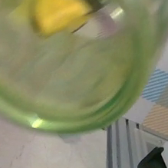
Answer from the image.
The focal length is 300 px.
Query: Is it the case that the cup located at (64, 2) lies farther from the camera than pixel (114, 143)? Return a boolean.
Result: false
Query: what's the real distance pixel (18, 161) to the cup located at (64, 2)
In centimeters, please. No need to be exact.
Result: 52cm
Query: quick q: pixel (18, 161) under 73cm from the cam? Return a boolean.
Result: true
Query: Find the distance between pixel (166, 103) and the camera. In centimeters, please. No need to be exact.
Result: 81cm
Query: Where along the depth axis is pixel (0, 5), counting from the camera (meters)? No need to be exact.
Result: 0.08m
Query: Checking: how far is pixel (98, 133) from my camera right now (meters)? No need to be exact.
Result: 0.73m
